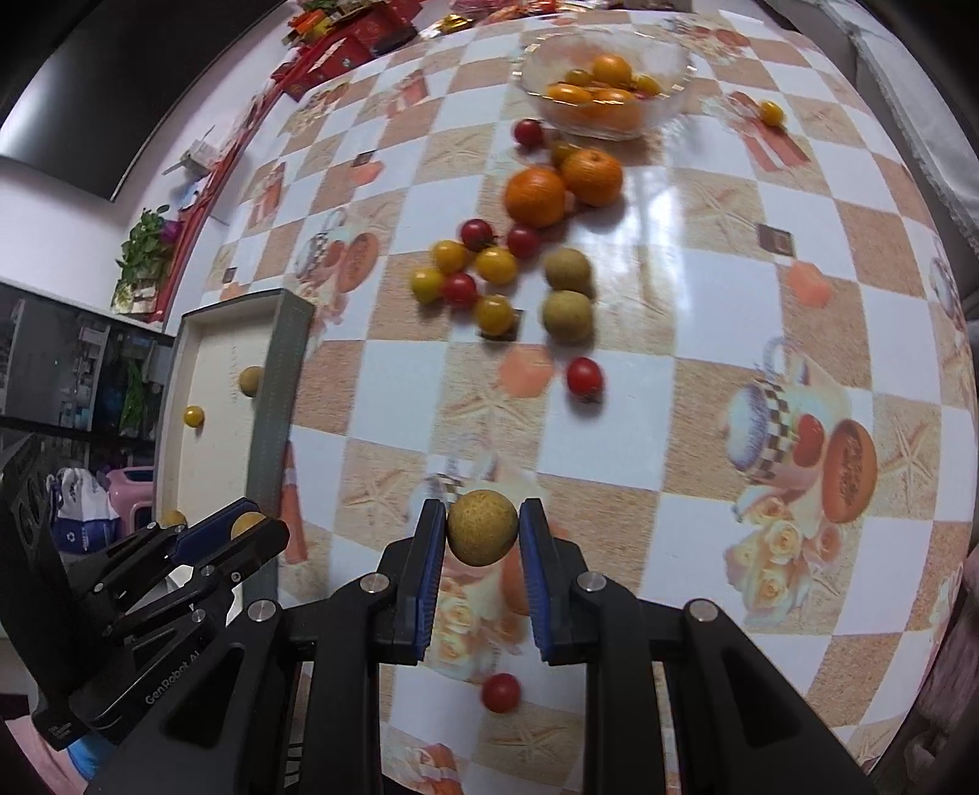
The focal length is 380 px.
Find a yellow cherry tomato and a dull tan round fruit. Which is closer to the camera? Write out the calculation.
Yellow cherry tomato: at (494, 313), depth ≈ 19.1 cm
Dull tan round fruit: at (481, 531), depth ≈ 11.1 cm
Comparison: 11.1 < 19.1
Closer to the camera: dull tan round fruit
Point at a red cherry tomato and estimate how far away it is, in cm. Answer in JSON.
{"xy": [501, 691], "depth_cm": 15.8}
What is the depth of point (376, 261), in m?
0.25
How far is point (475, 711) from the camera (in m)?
0.18
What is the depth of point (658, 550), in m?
0.16
